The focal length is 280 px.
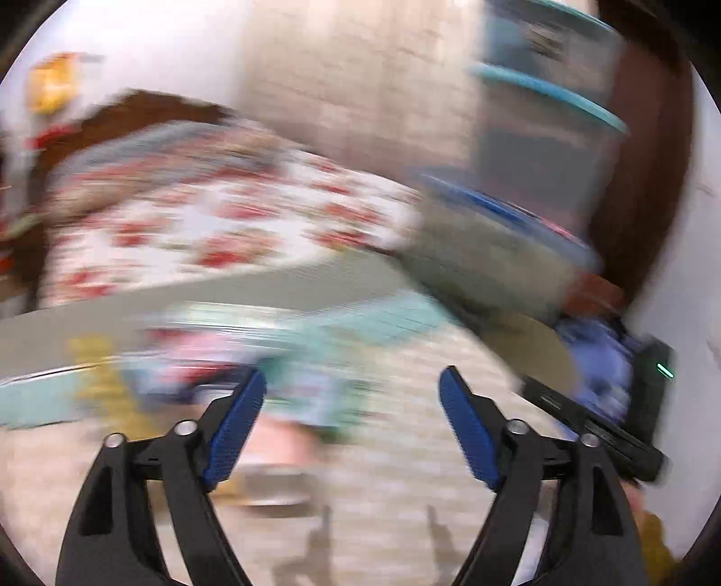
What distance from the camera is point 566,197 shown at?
0.426 m

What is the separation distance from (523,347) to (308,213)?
752 millimetres

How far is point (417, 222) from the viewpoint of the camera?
62.9 cm

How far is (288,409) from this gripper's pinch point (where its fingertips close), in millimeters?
112

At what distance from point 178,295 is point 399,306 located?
0.358m

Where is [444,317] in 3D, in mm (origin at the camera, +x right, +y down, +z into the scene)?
(148, 24, 436)

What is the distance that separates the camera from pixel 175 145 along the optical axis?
1.279 metres

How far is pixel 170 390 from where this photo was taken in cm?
18.9

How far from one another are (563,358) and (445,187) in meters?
0.427

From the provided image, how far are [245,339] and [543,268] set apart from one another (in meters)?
0.541

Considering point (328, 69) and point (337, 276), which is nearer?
point (337, 276)

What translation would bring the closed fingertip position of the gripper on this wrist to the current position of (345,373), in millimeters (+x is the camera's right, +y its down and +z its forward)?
(-9, 47, 182)

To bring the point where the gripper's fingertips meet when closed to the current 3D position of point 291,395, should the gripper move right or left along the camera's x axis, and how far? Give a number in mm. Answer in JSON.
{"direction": "left", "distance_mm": 53}

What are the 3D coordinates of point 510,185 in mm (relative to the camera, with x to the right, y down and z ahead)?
(347, -259, 499)

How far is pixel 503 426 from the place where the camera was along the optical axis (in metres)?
0.070

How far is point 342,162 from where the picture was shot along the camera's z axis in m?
1.464

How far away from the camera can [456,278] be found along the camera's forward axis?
612 mm

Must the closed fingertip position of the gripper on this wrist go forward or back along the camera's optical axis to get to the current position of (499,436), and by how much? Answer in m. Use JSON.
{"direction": "back", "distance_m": 0.064}

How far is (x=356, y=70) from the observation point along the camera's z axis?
1093 mm

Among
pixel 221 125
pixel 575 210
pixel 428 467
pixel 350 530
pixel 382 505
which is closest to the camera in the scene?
pixel 350 530

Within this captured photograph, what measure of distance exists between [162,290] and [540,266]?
27.48 inches

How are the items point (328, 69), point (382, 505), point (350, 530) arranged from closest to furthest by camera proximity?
point (350, 530) → point (382, 505) → point (328, 69)

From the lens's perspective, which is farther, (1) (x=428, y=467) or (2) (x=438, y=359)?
(2) (x=438, y=359)

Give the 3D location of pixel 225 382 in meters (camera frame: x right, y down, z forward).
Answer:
(-0.109, 0.068, 0.212)

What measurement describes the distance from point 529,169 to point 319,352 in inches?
21.86

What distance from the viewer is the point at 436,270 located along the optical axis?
0.643 metres

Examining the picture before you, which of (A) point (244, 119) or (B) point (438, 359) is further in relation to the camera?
(A) point (244, 119)
